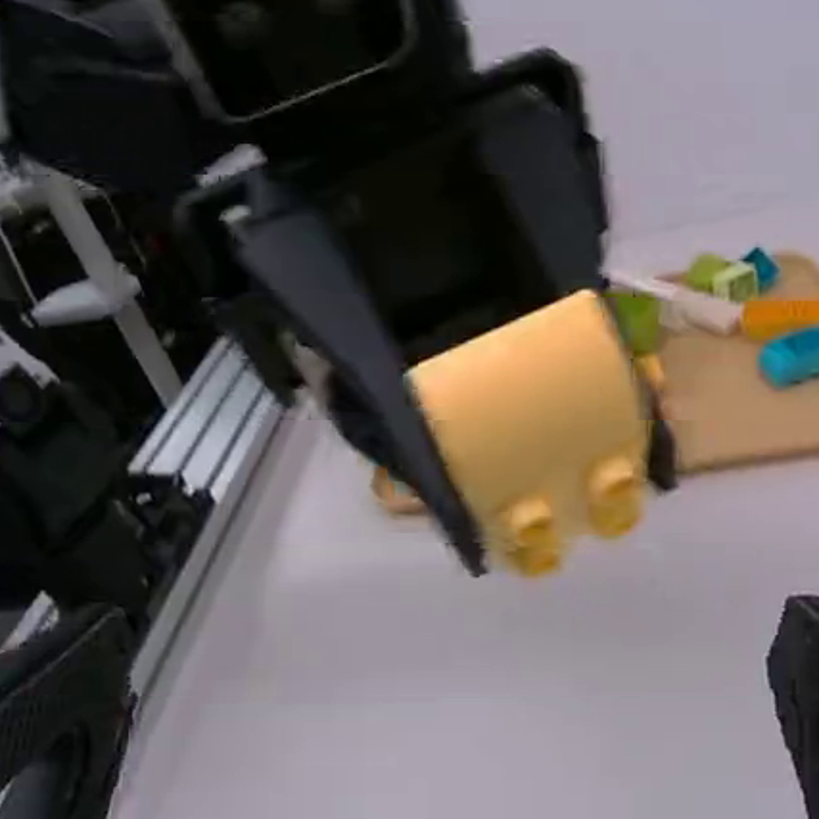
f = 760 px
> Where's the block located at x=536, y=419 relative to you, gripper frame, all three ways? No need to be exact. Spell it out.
Right twelve millimetres / up fifteen millimetres / forward thirty-two millimetres.
